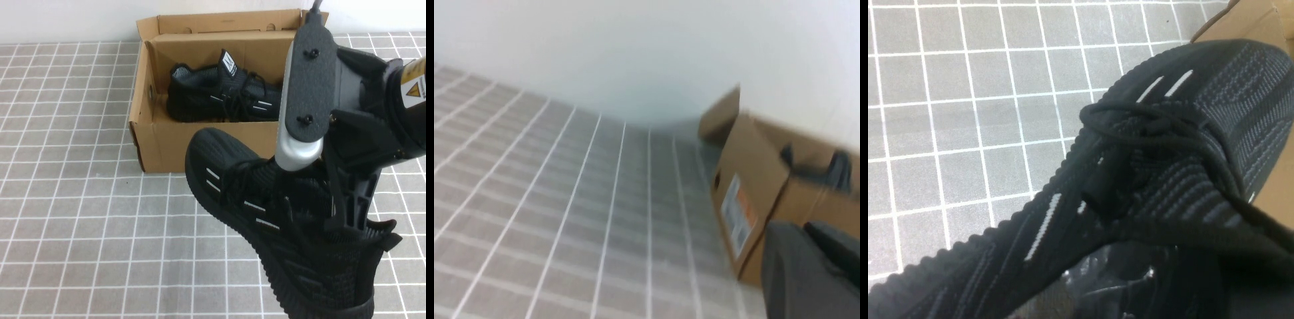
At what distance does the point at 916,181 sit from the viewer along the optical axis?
354 mm

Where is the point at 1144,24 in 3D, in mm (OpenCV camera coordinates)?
(78, -157, 450)

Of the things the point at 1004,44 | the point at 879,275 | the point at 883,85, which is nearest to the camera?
the point at 879,275

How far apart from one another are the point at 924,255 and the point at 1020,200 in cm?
9.3

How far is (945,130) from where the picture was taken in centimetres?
36.9

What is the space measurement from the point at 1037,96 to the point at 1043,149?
5.5 cm

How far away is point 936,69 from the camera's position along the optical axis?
1.243ft

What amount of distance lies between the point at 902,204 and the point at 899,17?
177 mm

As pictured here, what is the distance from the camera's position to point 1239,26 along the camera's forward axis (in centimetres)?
37.3

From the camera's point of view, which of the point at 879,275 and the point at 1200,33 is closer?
the point at 879,275

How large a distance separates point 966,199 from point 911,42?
0.517 feet

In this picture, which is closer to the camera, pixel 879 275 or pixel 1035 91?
pixel 879 275

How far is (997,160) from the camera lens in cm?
37.6

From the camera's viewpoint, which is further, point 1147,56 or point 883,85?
point 1147,56

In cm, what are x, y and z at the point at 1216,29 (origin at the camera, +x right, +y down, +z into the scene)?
(14.2, -13.6, 40.5)

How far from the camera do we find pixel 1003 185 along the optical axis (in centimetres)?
37.2

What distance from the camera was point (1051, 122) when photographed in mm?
397

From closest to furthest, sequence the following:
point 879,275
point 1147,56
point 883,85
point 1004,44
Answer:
1. point 879,275
2. point 883,85
3. point 1004,44
4. point 1147,56

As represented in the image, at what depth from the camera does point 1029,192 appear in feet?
1.24

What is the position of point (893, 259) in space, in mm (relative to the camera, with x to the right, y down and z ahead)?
(-151, 80, 336)

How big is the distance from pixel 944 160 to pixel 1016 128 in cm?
7.3

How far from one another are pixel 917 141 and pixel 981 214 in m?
0.09

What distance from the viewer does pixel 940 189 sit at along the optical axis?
0.36 meters
